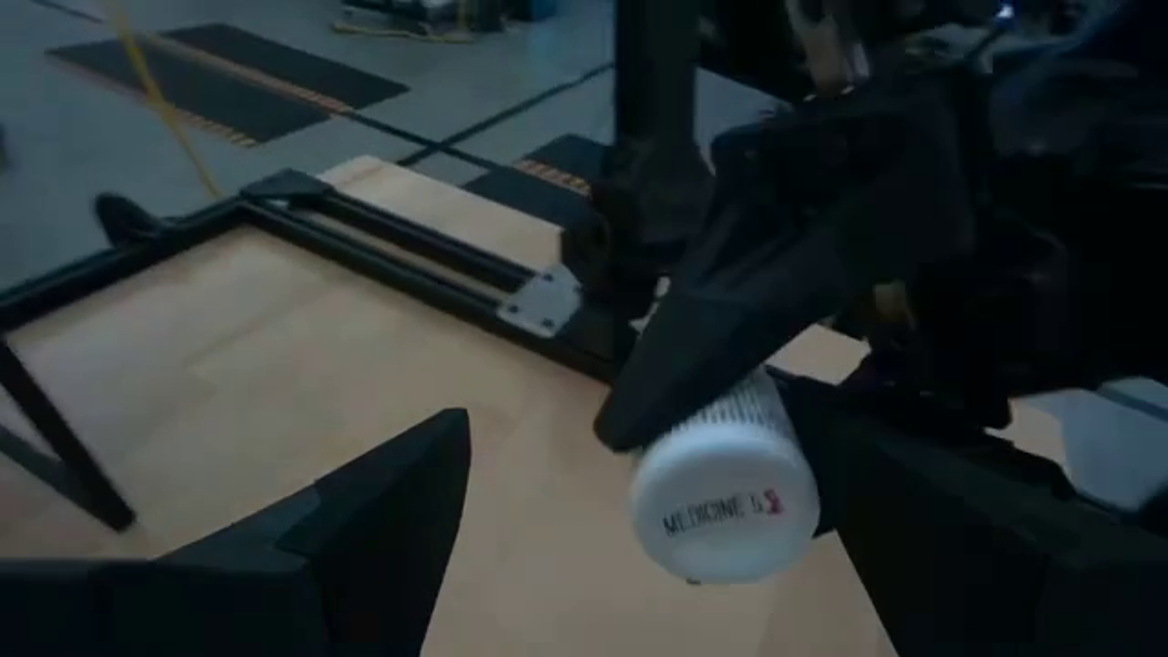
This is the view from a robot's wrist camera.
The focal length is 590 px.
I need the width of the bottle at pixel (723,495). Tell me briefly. It's about 0.034m across.
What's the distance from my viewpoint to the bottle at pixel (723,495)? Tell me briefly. About 0.108m.
